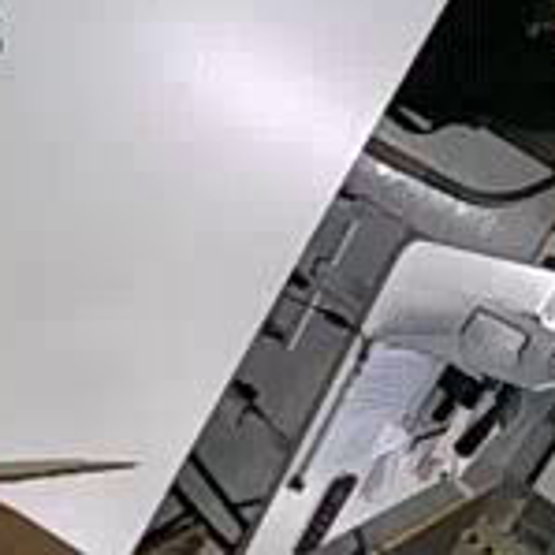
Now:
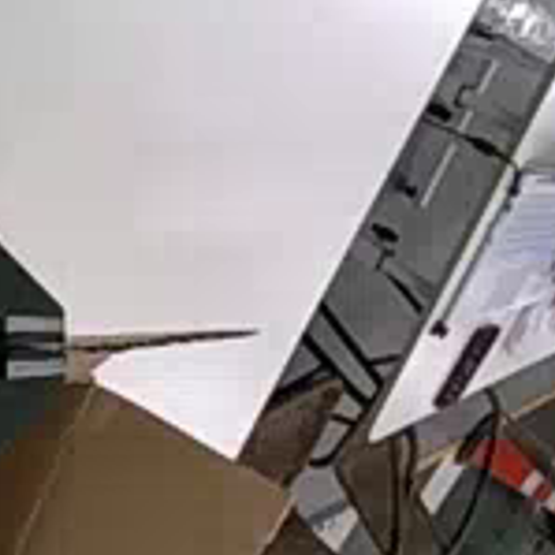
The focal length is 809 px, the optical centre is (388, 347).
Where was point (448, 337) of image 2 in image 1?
[305, 490]
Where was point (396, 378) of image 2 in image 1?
[257, 527]
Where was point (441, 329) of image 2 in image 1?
[298, 483]
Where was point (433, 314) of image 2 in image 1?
[290, 470]
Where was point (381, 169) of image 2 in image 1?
[227, 369]
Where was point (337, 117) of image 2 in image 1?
[185, 333]
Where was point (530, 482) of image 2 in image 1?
out of view
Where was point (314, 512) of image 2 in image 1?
out of view
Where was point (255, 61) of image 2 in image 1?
[110, 298]
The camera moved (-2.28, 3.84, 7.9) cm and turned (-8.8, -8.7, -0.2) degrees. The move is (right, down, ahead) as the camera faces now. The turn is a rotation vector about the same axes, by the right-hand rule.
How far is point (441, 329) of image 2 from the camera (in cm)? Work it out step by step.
Same point in image 1: (298, 483)
Lens distortion: small
Without the rotation = (298, 483) rotated by (8.8, 8.7, 0.2) degrees = (422, 357)
Disparity in y = 357 - 329 = 28 px
Pixels from centre = 357 - 347 = 10 px
Depth = (focal length · move down - pixels from centre · move ahead) / disparity = (809 · 3.84 - 10 · 7.9) / 28 = (3106.56 - 79) / 28 = 3027.56 / 28 = 108.1 cm
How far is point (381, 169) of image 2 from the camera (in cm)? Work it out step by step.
Same point in image 1: (227, 369)
Lens distortion: small
Without the rotation = (227, 369) rotated by (8.8, 8.7, 0.2) degrees = (352, 244)
Disparity in y = 244 - 169 = 75 px
Pixels from centre = 244 - 347 = -103 px
Depth = (focal length · move down - pixels from centre · move ahead) / disparity = (809 · 3.84 - (-103) · 7.9) / 75 = (3106.56 - (-813.7)) / 75 = 3920.26 / 75 = 52.3 cm
